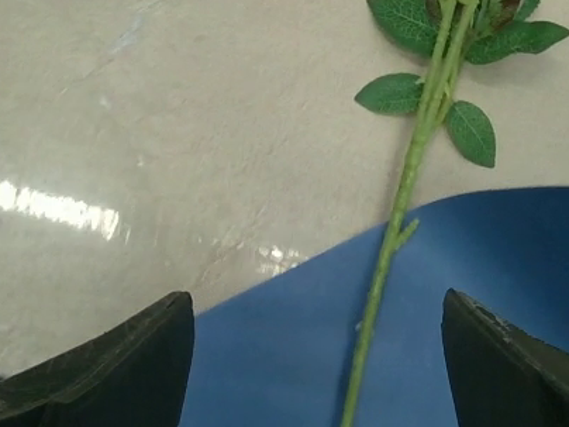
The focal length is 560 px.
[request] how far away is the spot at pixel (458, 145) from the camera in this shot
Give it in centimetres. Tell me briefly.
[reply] From the viewpoint of this photo, the spot at pixel (458, 145) is 24.1 centimetres away.
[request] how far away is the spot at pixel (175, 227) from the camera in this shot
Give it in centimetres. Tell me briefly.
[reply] From the viewpoint of this photo, the spot at pixel (175, 227) is 22.5 centimetres away.
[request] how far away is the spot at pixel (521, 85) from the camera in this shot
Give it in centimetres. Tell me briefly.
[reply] From the viewpoint of this photo, the spot at pixel (521, 85) is 25.0 centimetres away.
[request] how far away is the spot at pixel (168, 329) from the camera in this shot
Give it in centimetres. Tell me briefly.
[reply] From the viewpoint of this photo, the spot at pixel (168, 329) is 12.3 centimetres away.
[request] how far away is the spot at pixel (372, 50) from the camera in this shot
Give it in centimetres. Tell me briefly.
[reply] From the viewpoint of this photo, the spot at pixel (372, 50) is 24.3 centimetres away.
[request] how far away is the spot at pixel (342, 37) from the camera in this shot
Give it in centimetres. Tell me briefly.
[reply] From the viewpoint of this photo, the spot at pixel (342, 37) is 24.2 centimetres away.
